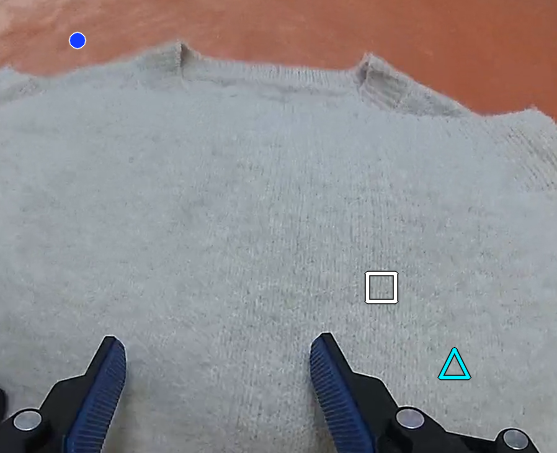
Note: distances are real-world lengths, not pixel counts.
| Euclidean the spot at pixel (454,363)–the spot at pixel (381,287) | 41mm |
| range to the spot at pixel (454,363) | 124mm |
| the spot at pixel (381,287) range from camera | 140mm |
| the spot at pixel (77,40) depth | 299mm |
